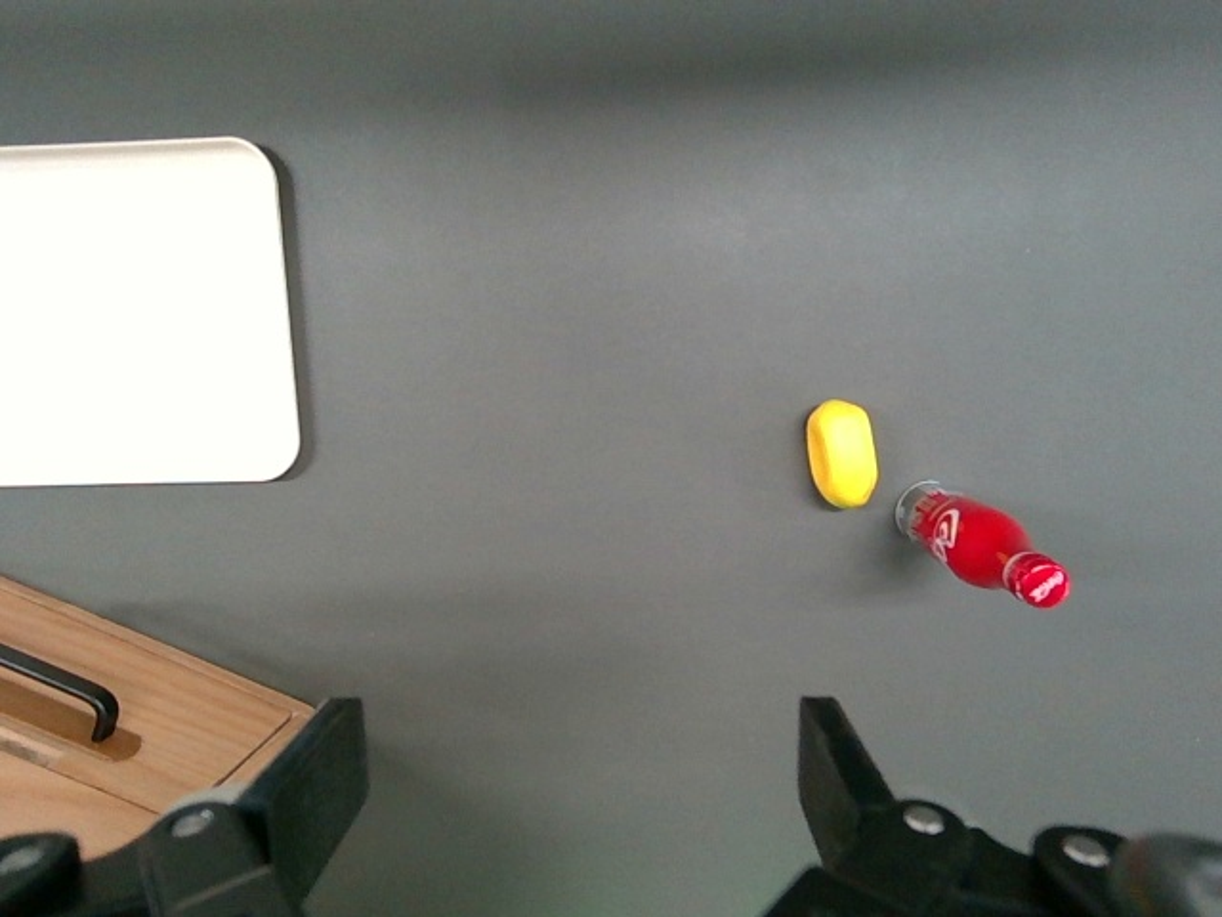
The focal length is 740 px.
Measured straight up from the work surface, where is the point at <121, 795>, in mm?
Its height is 146 millimeters.
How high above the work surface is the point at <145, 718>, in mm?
Its height is 86 millimeters.
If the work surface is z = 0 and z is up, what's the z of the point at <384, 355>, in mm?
It's 0 millimeters up.
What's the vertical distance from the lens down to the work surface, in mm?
The camera is at 584 millimeters.
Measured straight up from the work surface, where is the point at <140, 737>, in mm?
It's 103 millimeters up.
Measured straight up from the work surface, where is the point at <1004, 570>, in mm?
It's 158 millimeters up.
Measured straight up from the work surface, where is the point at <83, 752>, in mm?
It's 131 millimeters up.
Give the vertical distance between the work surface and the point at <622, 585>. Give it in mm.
It's 0 millimeters up.
